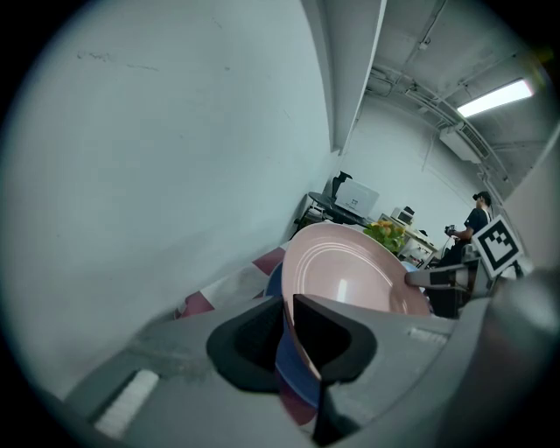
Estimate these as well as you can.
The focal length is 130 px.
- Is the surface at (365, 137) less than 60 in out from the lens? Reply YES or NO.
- NO.
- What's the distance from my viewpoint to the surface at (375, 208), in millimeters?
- Approx. 2486 mm.
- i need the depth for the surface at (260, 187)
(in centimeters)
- Approx. 38.7 cm.
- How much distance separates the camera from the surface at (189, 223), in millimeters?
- Approx. 201 mm.
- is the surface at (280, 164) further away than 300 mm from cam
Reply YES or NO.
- YES.
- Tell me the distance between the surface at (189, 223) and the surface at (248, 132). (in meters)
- Approx. 0.209 m.
